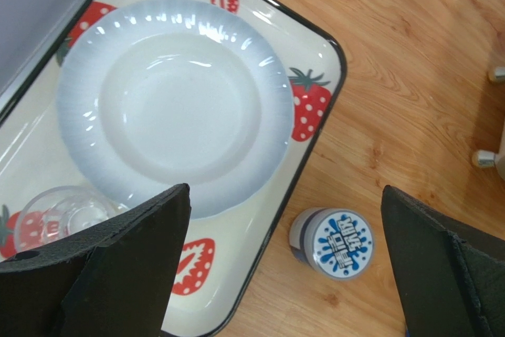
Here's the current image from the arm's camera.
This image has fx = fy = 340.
what sideways move puts the gripper in line with the round blue-and-white tin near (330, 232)? [inches] Tell me briefly.
Roughly 1.5 inches right.
How far away is the white plate near (176, 106) from the hand's fingertips? [inches] Tell me briefly.
The fingertips are 9.0 inches from the white plate near (176, 106).
The gripper tips — how far from the tray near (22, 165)? [inches] Tell me briefly.
It measures 11.1 inches.
The round blue-and-white tin: how far in front of the fingers, along the direction the hand points? [inches] Tell me briefly.
About 2.4 inches, forward only.
